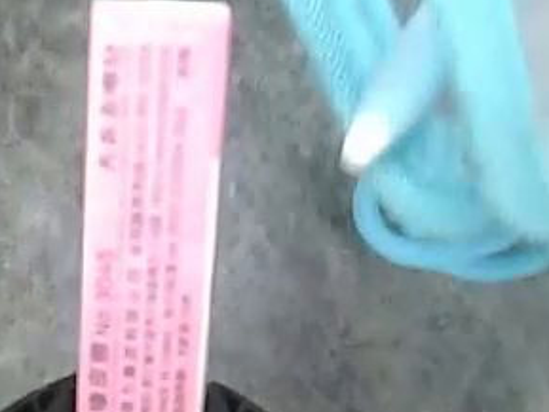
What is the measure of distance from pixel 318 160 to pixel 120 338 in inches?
3.40

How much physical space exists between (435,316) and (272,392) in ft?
0.14

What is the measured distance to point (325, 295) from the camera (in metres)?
0.19

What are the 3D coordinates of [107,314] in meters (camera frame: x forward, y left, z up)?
(0.113, 0.022, -0.014)

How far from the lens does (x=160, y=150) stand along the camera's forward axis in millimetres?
110

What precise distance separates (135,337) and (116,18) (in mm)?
41

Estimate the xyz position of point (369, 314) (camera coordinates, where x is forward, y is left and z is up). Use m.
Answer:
(0.195, -0.022, -0.025)

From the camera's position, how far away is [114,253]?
0.365 feet

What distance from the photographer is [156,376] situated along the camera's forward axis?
0.12 meters

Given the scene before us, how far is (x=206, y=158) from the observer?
0.11 meters

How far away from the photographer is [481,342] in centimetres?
20.3

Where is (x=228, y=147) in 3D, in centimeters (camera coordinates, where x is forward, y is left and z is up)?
(18.4, 1.0, 1.3)

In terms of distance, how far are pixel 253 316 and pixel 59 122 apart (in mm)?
59

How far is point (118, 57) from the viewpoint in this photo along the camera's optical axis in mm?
108

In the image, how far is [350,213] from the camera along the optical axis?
0.631 feet

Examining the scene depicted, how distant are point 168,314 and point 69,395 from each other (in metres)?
0.02

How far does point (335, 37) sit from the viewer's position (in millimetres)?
184

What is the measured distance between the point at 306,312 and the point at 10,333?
0.213 feet
